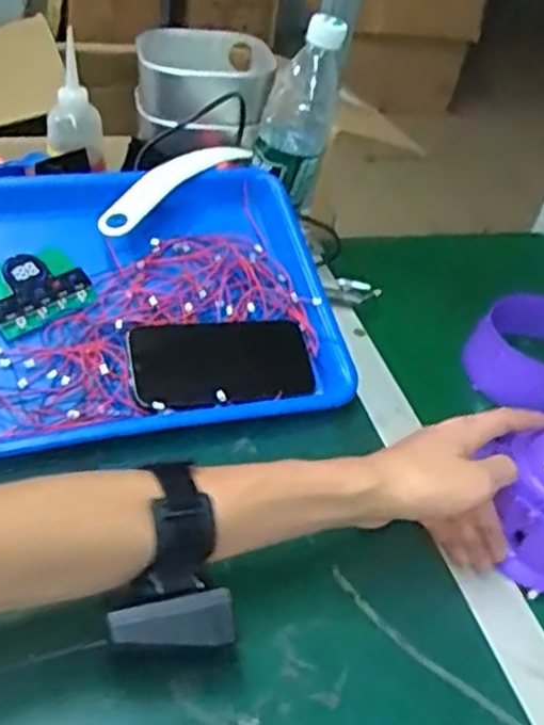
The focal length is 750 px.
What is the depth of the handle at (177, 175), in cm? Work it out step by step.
Opposite edges: (99, 231), (241, 147)
True size ≈ 14.9 cm
Apparent size = √((241 - 99)² + (231 - 147)²) = 165 px
Distance = focal length × true size / apparent size = 750 × 14.9 / 165 = 67.7 cm
